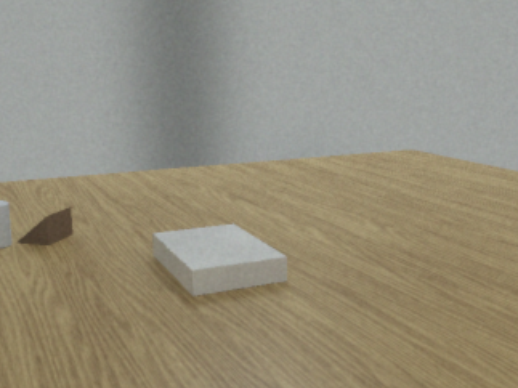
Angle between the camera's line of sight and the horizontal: 12°
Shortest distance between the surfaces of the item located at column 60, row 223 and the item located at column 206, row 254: 133 mm
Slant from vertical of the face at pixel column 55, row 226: 0°
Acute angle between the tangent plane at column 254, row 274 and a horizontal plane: 90°
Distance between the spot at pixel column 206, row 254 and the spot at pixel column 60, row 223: 235 mm
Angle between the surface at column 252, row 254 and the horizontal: 2°
